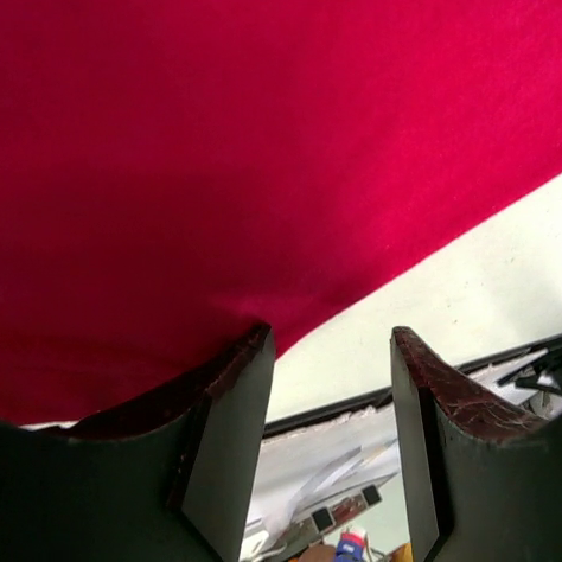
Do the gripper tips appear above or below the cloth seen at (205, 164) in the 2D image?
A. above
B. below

B

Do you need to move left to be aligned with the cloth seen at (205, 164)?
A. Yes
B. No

A

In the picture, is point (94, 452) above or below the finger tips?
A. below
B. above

A

